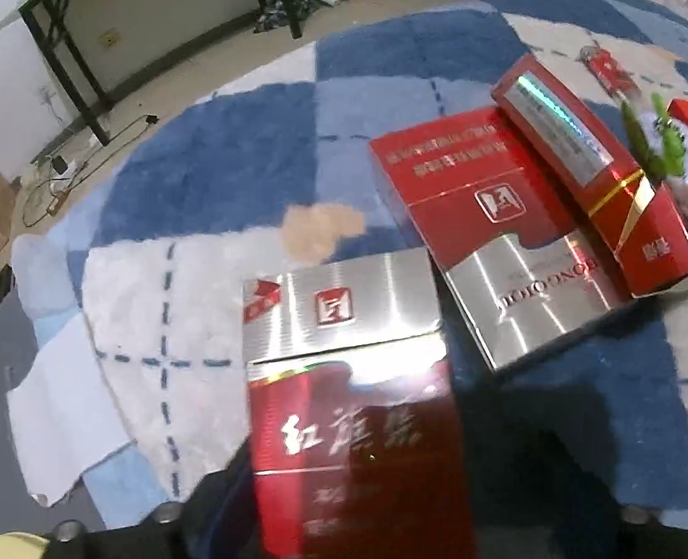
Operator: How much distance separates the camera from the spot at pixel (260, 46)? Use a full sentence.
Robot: Along the camera's viewing axis, the spot at pixel (260, 46) is 126.3 centimetres out.
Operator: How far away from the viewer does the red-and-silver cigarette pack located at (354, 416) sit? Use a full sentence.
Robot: The red-and-silver cigarette pack located at (354, 416) is at a depth of 8.9 centimetres.
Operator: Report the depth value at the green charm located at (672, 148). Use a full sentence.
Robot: The green charm located at (672, 148) has a depth from the camera of 8.4 centimetres.
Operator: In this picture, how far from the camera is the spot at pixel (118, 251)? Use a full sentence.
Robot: Measured from the camera, the spot at pixel (118, 251) is 16.6 centimetres away.
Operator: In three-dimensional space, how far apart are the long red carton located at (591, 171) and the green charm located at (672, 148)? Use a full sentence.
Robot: The real-world distance between the long red carton located at (591, 171) and the green charm located at (672, 148) is approximately 3.4 centimetres.
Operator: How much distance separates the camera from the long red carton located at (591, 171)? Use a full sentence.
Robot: From where the picture was taken, the long red carton located at (591, 171) is about 9.1 centimetres away.
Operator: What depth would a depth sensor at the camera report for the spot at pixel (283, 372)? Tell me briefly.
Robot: The depth of the spot at pixel (283, 372) is 9.8 centimetres.
